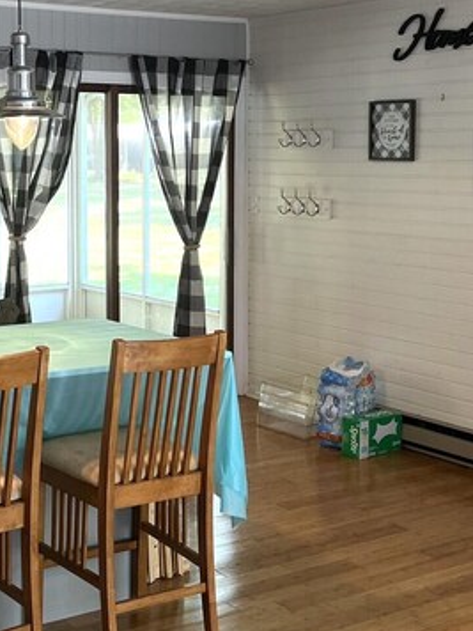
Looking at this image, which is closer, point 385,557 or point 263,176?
point 385,557

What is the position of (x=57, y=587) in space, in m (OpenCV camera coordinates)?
(-0.65, 0.98, 4.13)

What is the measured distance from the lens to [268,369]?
299 inches

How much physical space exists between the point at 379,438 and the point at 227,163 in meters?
2.15

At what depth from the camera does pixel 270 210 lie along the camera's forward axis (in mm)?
7454

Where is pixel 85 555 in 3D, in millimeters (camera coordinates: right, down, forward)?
(-506, 799, 3813)

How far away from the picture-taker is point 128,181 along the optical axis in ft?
23.6

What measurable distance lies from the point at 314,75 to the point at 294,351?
177 cm

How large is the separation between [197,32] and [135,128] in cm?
75

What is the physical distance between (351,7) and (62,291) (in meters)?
2.52

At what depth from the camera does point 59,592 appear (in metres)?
4.14

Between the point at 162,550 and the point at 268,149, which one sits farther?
the point at 268,149

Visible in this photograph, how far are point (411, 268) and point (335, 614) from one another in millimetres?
2702

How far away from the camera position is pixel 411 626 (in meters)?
4.17

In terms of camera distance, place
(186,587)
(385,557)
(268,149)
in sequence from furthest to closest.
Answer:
1. (268,149)
2. (385,557)
3. (186,587)

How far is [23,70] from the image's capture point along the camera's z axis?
412 centimetres

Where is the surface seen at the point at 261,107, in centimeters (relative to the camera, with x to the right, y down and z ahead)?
(16, -138, 742)

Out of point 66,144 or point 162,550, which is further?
point 66,144

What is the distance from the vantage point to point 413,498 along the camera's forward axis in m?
5.69

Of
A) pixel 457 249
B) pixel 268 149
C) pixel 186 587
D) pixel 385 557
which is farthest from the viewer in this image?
pixel 268 149

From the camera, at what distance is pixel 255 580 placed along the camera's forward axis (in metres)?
4.53

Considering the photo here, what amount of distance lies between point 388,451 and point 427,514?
1.11 meters

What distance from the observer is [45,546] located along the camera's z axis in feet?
12.7
